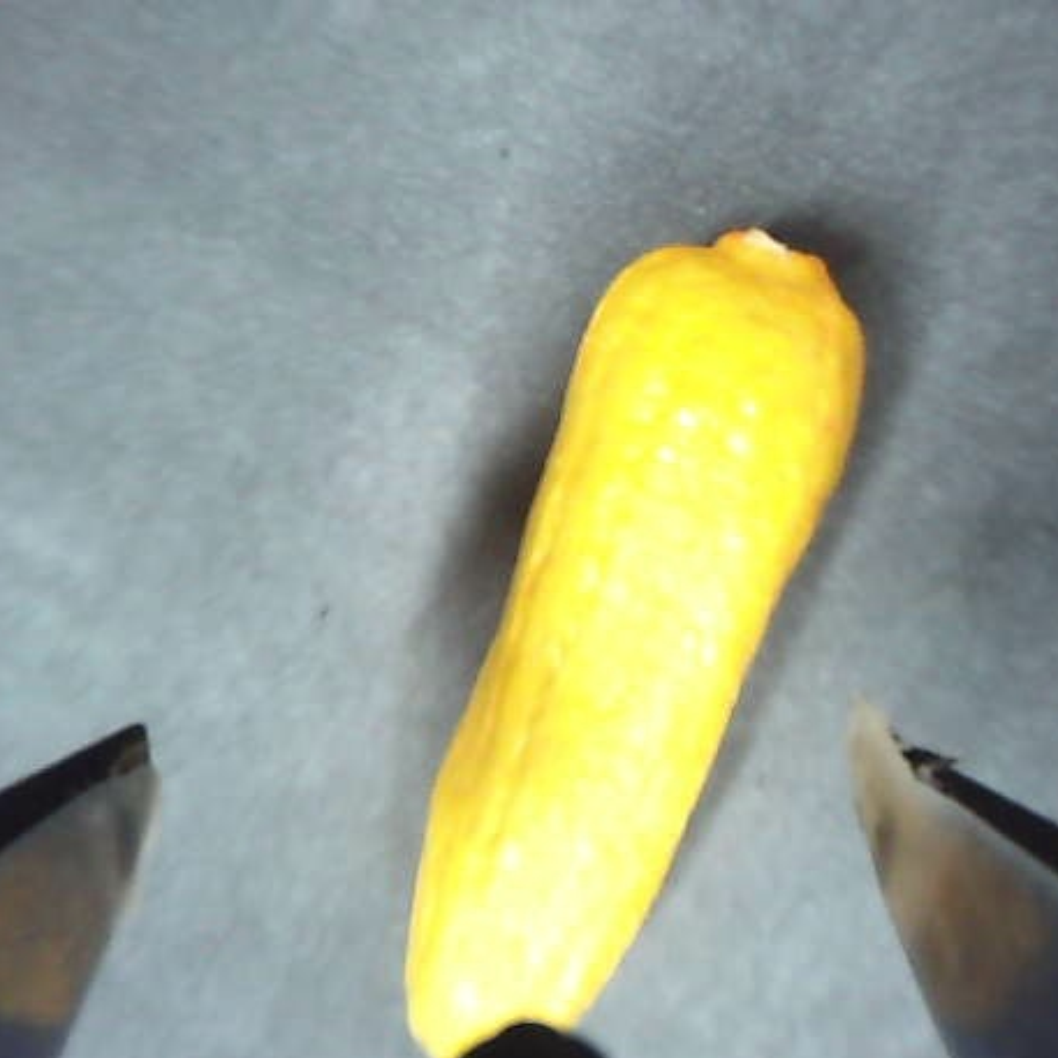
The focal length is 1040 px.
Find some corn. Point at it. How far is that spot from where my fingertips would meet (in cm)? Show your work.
Where the fingertips would meet: pixel (512, 754), depth: about 13.4 cm
Corn: pixel (647, 623), depth: about 13.5 cm
Forward = object depth - fingertip depth = 13.5 - 13.4 = 0.1 cm
Right of the fingertips: about 1.7 cm
Down from the fingertips: about -1.7 cm
Straight-line distance = sqrt(forward^2 + right^2 + down^2) = sqrt(0.1^2 + 1.7^2 + (-1.7)^2) = 2.4 cm
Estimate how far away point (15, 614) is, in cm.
19.2
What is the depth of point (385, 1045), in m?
0.190
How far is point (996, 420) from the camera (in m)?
0.162
